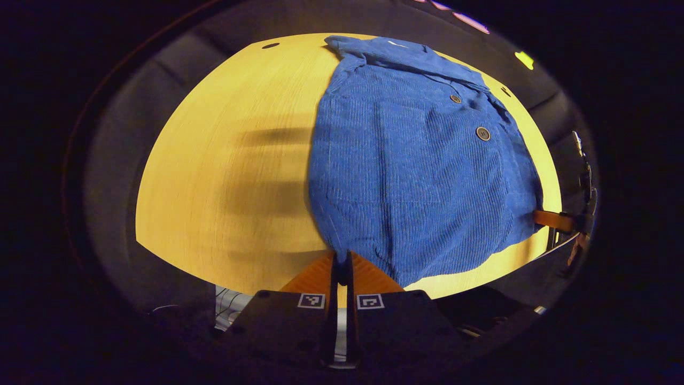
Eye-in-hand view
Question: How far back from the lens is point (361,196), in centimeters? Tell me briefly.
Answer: Approximately 15.1 centimetres.

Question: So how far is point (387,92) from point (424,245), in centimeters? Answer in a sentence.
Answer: It comes to 21.9 centimetres.

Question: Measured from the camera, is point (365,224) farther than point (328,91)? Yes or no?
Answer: no

